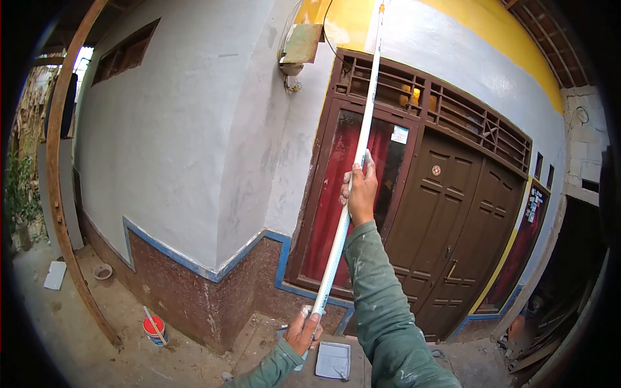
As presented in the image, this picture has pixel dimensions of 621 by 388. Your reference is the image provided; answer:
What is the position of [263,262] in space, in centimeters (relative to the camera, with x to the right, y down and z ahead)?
(-35.8, 51.2, 145.2)

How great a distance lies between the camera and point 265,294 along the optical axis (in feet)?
4.982

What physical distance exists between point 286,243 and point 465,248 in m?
1.438

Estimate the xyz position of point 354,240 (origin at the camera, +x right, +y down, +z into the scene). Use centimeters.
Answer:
(9.0, 9.0, 39.3)

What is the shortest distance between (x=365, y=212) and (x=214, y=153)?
0.609 meters

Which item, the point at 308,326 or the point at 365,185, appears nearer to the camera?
the point at 308,326

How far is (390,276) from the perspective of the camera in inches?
13.46

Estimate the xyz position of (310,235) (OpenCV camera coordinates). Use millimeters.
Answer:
(8, 278, 1374)

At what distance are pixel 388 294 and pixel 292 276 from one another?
1228mm

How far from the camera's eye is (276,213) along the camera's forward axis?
1.377 m

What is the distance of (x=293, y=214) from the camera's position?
4.471 ft

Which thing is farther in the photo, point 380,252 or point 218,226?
point 218,226

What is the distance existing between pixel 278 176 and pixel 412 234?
1.030 m

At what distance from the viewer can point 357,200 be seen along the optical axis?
0.381m

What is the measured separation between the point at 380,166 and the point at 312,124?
0.538 metres

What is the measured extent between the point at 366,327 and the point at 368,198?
10.42 inches

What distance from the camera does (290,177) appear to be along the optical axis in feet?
4.314

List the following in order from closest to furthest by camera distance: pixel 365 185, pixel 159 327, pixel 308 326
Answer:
pixel 308 326, pixel 365 185, pixel 159 327

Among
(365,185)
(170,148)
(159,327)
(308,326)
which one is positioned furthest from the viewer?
(159,327)

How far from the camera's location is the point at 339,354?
1265mm

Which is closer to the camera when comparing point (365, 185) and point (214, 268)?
point (365, 185)

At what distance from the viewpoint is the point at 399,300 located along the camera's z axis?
0.317 meters

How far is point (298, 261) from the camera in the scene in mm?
1414
